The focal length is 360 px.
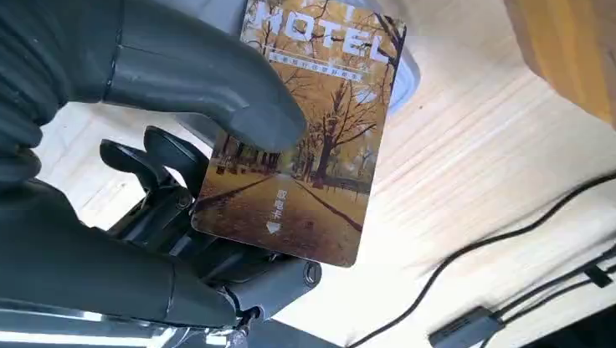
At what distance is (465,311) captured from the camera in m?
0.417

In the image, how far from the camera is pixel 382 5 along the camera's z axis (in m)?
0.190

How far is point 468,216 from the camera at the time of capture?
12.27 inches

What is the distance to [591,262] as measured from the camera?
1.294ft

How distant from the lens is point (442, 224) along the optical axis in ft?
1.021

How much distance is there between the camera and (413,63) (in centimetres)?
21.0

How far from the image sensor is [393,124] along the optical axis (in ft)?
0.782
